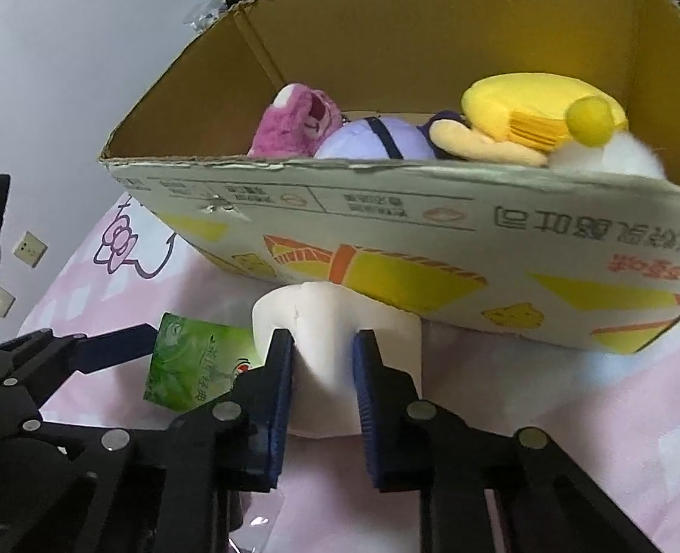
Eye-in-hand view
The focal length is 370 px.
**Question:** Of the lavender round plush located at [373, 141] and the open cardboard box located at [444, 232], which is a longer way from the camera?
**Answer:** The lavender round plush.

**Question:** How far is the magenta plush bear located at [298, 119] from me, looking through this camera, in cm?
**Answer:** Around 18.1 cm.

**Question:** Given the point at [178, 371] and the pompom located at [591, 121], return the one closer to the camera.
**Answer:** The pompom located at [591, 121].

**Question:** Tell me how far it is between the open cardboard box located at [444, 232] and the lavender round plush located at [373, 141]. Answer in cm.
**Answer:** Around 9.0 cm.

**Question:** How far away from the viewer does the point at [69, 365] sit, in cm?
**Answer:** Around 14.3 cm.

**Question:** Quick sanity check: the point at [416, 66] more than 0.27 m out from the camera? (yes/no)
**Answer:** No.

